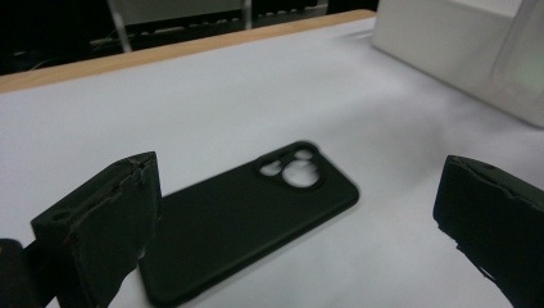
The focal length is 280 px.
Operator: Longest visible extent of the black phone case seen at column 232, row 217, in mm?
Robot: 157 mm.
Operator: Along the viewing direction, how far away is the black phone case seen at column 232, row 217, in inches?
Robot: 7.6 in.
